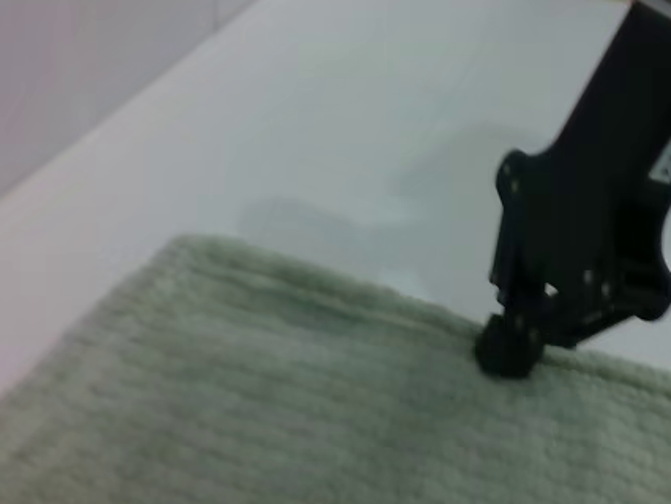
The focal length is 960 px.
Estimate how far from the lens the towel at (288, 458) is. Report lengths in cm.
about 32.9 cm
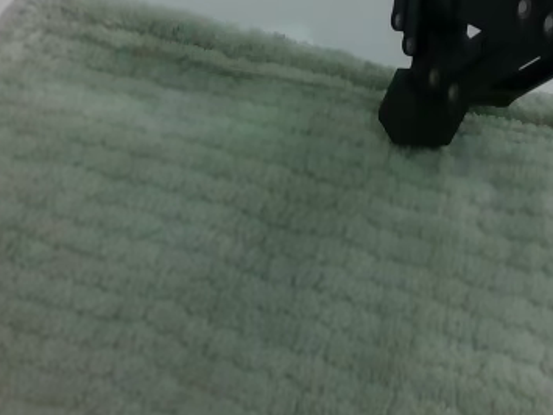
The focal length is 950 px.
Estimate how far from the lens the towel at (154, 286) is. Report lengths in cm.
about 25.8 cm
